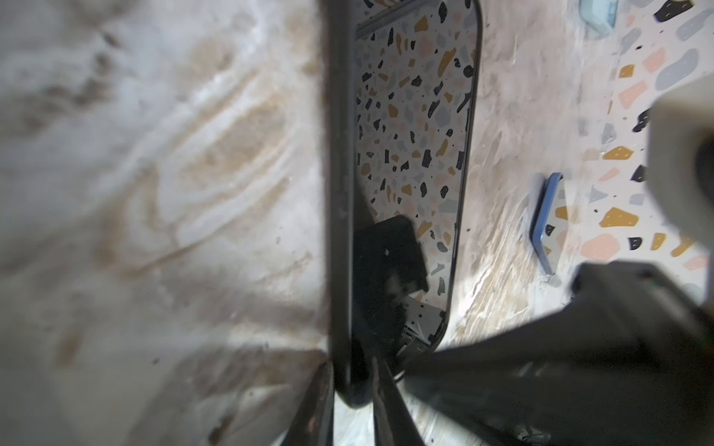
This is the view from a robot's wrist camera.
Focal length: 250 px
[request] Say the depth of pixel (148, 428). Give it in millimetres. Number only.
[reply] 60
[request] Taking depth into account, what's the distance between pixel (259, 112) and pixel (304, 198), in millimetres? Number only.
[reply] 25
[request] At what distance from the camera does pixel (624, 190) appear, in millimetres? Number only.
[reply] 505
[request] Q: distance between pixel (344, 38) and pixel (237, 342), in millimetres? Number only.
[reply] 89
